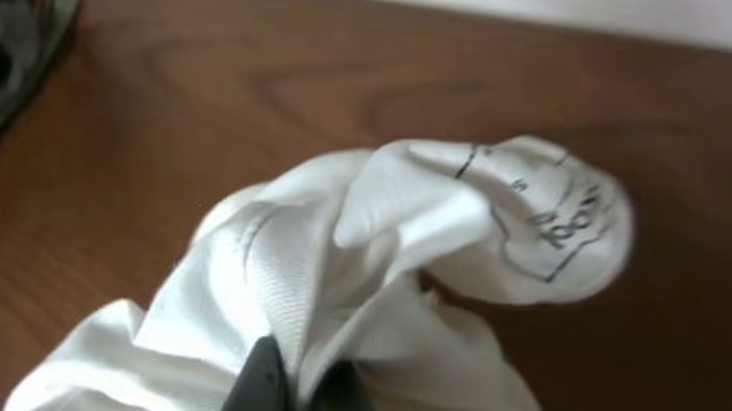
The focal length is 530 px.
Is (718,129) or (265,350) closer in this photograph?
(265,350)

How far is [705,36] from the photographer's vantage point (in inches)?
14.63

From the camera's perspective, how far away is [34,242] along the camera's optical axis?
1.221 feet

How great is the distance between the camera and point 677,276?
31.8cm

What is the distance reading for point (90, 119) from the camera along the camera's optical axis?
0.416 m

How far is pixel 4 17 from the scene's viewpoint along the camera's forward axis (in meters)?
0.397

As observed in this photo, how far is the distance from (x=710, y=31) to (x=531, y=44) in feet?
0.354

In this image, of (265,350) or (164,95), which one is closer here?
(265,350)

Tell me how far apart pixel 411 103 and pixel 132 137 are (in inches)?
8.74

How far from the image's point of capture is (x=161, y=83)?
16.65 inches

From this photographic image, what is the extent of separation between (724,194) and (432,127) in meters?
0.175

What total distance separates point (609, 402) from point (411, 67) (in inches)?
9.81

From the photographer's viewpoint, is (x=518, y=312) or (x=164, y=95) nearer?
(x=518, y=312)

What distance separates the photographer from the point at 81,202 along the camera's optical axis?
1.257ft

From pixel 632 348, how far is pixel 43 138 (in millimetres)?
449

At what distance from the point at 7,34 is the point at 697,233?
518 millimetres

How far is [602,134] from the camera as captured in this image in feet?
1.179

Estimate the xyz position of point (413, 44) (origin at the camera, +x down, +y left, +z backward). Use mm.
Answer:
(-124, -35, -409)

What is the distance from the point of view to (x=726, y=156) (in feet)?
1.130

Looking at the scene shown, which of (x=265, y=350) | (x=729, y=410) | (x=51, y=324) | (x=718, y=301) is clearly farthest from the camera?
(x=51, y=324)

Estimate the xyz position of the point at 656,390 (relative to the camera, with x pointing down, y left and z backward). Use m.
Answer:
(0.096, -0.149, -0.296)

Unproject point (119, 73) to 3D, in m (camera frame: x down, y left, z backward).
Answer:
(-0.115, 0.216, -0.433)

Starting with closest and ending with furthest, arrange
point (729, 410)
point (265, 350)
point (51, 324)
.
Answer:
point (265, 350), point (729, 410), point (51, 324)
